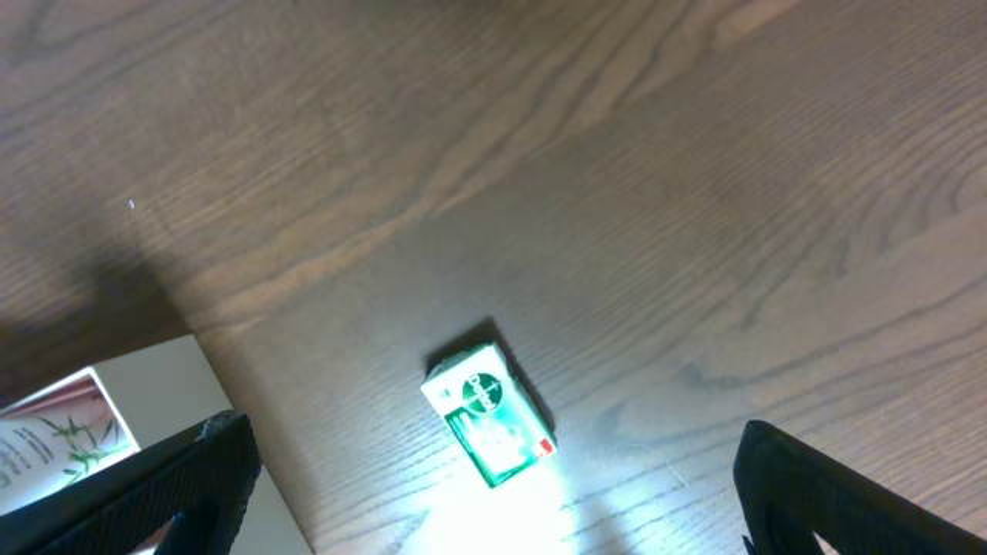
<question>what depth is the green packet near (478, 395) at
1) 18.5 centimeters
2) 58.0 centimeters
3) 32.7 centimeters
4) 10.4 centimeters</question>
<answer>3</answer>
<question>how far sideways is the green packet near (478, 395) from the tool tip
(Unit: cm)</question>
<answer>0.8 centimeters left</answer>
